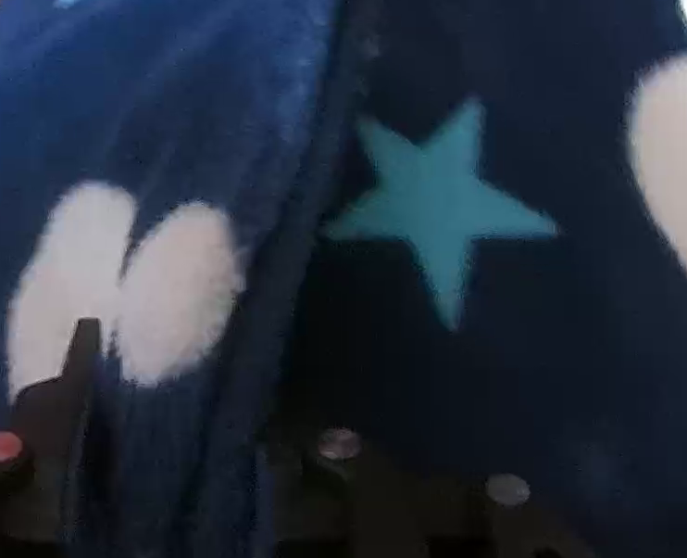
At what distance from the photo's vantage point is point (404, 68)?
0.135m

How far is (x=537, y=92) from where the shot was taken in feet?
0.417

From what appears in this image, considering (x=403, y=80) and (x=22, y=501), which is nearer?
(x=22, y=501)

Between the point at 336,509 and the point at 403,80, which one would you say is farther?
the point at 403,80

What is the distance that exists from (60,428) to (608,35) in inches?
5.87

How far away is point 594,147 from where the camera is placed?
12.2cm

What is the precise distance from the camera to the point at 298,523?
74 millimetres

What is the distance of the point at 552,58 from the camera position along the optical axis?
12.8 cm

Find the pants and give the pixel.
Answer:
(156, 446)

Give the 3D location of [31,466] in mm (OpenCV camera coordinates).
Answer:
(-42, 28, 69)

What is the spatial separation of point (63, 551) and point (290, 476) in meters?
0.034

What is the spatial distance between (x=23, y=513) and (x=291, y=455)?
40 mm

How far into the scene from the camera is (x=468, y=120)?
0.129 meters

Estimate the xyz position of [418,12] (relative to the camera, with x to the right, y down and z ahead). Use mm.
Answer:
(23, -68, 138)

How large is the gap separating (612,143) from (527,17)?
0.039m

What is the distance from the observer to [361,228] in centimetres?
12.9

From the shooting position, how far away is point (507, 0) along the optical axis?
134mm
